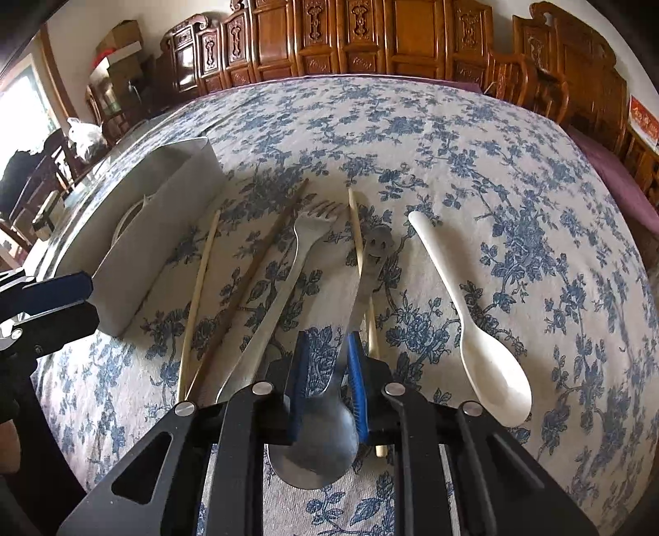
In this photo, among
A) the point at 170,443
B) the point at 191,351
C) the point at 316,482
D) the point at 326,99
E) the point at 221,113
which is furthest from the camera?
the point at 221,113

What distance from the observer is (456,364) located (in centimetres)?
12.2

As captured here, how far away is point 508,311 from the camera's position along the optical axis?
5.18 inches

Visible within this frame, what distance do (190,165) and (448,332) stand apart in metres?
0.240

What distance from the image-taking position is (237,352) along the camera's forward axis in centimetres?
14.2

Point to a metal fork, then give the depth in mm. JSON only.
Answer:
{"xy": [288, 280], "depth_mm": 162}

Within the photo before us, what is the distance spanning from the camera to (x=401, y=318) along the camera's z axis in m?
0.142

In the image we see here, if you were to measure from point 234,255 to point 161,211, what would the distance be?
3.10 inches

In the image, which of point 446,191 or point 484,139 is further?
point 484,139

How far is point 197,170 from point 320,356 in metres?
0.194

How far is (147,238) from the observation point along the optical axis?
0.167 m

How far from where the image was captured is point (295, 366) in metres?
0.090

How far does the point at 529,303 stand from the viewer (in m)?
0.132

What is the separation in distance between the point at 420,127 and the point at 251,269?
10.75 inches

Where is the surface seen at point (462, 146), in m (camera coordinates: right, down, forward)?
(0.159, -0.156, 0.240)

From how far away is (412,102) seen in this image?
0.329 m

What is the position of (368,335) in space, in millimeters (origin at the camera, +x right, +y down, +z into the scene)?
(23, 32, 139)

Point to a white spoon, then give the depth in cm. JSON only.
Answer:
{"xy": [474, 329], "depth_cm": 12.7}

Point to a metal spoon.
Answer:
(325, 429)

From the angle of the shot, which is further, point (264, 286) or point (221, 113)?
point (221, 113)

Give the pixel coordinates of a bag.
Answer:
(86, 136)
